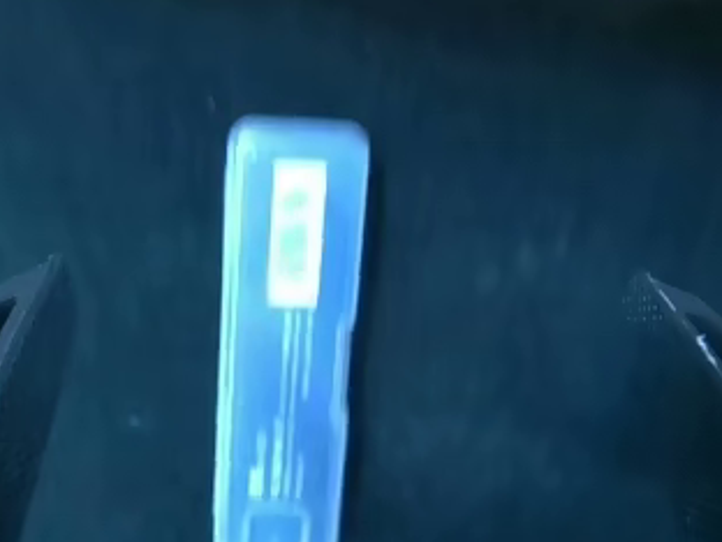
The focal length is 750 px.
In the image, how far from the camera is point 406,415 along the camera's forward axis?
217 millimetres

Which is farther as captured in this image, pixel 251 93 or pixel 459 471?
pixel 459 471

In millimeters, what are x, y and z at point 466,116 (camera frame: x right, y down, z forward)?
(27, -40, 203)

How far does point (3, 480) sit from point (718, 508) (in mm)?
93

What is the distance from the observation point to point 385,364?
21.4cm

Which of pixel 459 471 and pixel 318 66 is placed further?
pixel 459 471

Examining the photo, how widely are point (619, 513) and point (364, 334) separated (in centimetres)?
9.4

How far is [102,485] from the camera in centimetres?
21.6

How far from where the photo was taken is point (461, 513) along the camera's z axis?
0.224m

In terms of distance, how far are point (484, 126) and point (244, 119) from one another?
0.207 feet

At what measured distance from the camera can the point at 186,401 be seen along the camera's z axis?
21.3 centimetres

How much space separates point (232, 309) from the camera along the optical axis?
0.200 m

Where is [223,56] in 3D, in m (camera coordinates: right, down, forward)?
(-0.036, -0.055, 0.197)

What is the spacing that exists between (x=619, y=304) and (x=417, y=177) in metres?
0.066

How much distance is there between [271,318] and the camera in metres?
0.200

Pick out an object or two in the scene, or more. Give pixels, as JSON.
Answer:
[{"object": "clear case", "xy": [292, 334]}]

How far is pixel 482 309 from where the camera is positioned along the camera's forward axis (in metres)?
0.213
